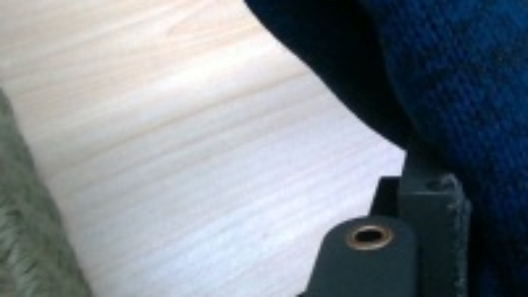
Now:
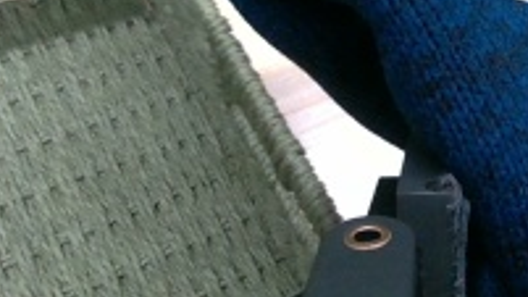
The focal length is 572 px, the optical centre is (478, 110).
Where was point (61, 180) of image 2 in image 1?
out of view
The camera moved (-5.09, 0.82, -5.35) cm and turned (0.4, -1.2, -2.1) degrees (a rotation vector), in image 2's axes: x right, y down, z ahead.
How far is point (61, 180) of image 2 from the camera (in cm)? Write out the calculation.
Match in image 1: out of view, so can't triangulate
Estimated depth ≈ 25.6 cm
